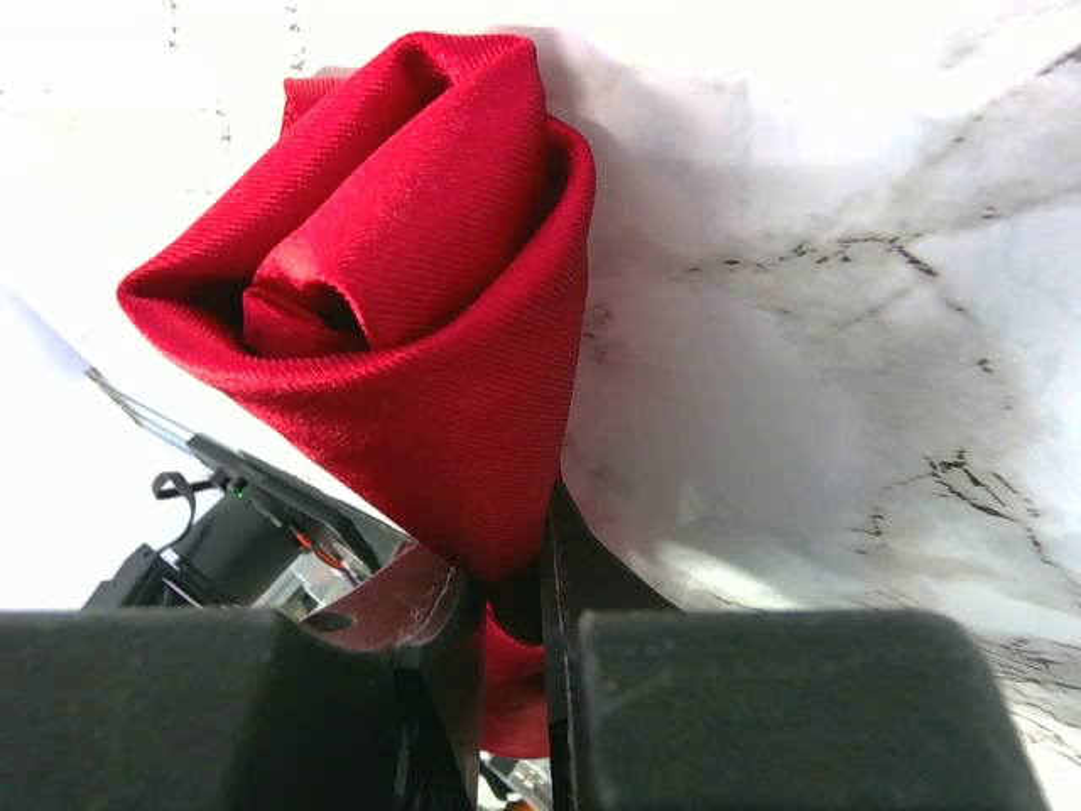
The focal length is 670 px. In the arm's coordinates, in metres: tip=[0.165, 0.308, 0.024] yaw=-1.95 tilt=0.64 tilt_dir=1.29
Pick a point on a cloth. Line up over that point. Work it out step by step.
Cloth: pixel (380, 288)
Where the gripper would land: (551, 457)
Error right in the picture ≈ 0.008 m, after correcting for the viewing angle (in raw pixels, the point is left of the landing spot)
Error up in the picture ≈ 0.086 m
Picture right, in the arm's axes = (cos(yaw), sin(yaw)) = (cos(-1.95), sin(-1.95)) = (-0.370, -0.929)
Picture up, in the arm's axes = (-sin(yaw), cos(yaw)) = (0.929, -0.370)
Move = error right * picture right + error up * picture up = 0.008 * (-0.370, -0.929) + 0.086 * (0.929, -0.370) = (0.077, -0.039) m
Goal = tip + move = (0.165, 0.308) + (0.077, -0.039) = (0.242, 0.269) m
Distance to move = sqrt(0.077^2 + (-0.039)^2) = 0.086 m
Already lined up (within 0.02 m)? 0.086 >= 0.02, so no
